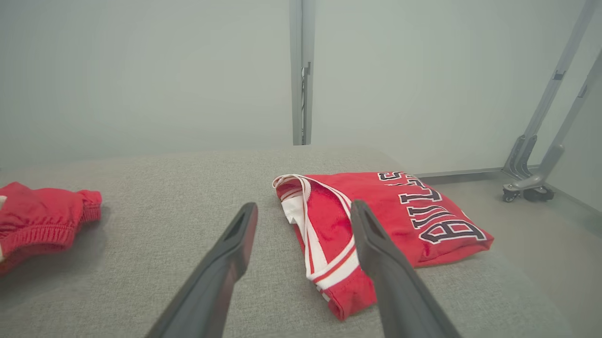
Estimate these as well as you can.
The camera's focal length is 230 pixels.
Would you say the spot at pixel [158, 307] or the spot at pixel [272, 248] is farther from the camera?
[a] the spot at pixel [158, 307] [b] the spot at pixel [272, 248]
b
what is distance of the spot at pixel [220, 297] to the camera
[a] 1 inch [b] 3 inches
b
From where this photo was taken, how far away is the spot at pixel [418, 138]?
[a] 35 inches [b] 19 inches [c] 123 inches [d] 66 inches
a
